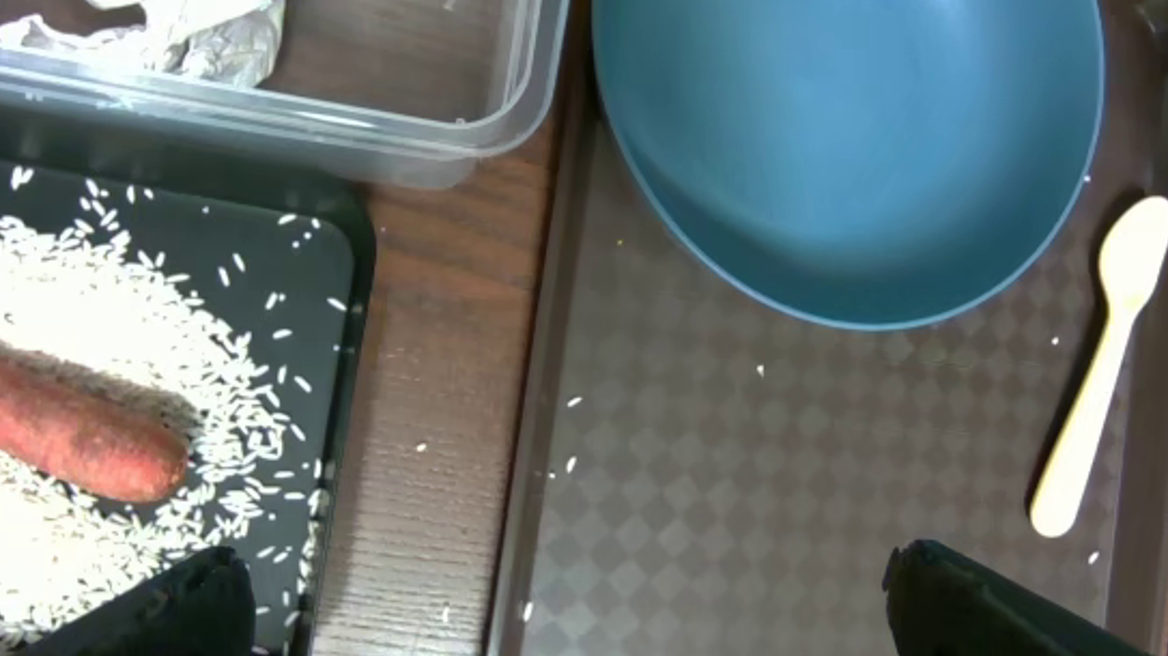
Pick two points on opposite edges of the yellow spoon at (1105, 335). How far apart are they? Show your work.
Real span ≈ 16.1 cm
Endpoints: (1040, 532), (1150, 199)
Span in the image = √((1150 − 1040)² + (532 − 199)²) = 351 px
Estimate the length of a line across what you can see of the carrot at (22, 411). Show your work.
Real span ≈ 2.4 cm
Endpoints: (6, 450), (38, 374)
Span in the image = √((38 − 6)² + (450 − 374)²) = 82 px
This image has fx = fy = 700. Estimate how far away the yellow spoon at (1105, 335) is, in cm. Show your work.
Distance from the camera = focal length × real span ÷ span in the image = 700 × 16.1 ÷ 351 = 32.1 cm
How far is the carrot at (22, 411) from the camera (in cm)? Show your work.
Distance from the camera = focal length × real span ÷ span in the image = 700 × 2.4 ÷ 82 = 20.5 cm
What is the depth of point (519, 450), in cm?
26.6
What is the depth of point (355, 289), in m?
0.26
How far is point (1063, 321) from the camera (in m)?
0.32
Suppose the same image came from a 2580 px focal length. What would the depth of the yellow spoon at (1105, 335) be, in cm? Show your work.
Distance from the camera = focal length × real span ÷ span in the image = 2580 × 16.1 ÷ 351 = 118.3 cm
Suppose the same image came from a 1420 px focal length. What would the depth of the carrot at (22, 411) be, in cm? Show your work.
Distance from the camera = focal length × real span ÷ span in the image = 1420 × 2.4 ÷ 82 = 41.6 cm
